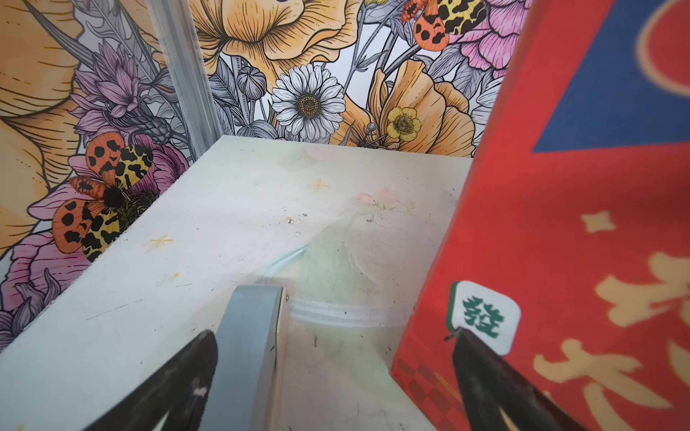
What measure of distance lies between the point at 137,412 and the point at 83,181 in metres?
0.315

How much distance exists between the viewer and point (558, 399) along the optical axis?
9.1 centimetres

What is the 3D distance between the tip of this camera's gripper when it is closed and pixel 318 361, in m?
0.107

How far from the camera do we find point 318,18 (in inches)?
13.72

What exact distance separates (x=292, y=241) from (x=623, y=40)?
0.834ft

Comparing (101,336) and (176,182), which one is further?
(176,182)

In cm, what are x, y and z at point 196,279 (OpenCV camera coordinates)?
(-13.4, 6.4, 23.0)

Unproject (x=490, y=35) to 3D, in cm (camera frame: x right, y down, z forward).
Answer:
(21.4, -22.6, 33.8)

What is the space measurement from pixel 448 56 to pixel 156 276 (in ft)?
1.477

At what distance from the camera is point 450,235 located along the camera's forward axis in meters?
0.104

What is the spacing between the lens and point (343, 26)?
0.351 meters

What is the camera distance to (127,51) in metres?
0.301

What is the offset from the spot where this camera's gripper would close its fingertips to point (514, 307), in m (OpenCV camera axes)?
(0.068, -0.015, -0.002)

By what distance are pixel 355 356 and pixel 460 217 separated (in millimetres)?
142

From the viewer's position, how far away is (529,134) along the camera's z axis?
2.80 inches

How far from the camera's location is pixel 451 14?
329 mm

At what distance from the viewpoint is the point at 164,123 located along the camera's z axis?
0.372 metres

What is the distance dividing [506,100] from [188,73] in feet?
1.497

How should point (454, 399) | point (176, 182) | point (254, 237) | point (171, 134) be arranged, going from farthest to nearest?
point (171, 134), point (176, 182), point (254, 237), point (454, 399)

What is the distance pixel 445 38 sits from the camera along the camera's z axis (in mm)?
345

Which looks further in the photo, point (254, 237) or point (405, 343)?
point (254, 237)

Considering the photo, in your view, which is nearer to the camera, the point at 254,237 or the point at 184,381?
the point at 184,381

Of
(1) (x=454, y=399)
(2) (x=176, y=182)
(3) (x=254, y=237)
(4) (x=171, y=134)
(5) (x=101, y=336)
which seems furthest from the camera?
(4) (x=171, y=134)

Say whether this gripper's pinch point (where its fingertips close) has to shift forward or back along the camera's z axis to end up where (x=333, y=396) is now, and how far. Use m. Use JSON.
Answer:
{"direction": "forward", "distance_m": 0.074}

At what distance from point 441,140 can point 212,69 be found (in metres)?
0.409

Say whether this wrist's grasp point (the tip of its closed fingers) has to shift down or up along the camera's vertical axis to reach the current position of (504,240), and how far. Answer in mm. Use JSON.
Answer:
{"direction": "up", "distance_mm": 40}

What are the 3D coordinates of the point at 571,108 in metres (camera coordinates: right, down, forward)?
(0.061, -0.024, 0.063)
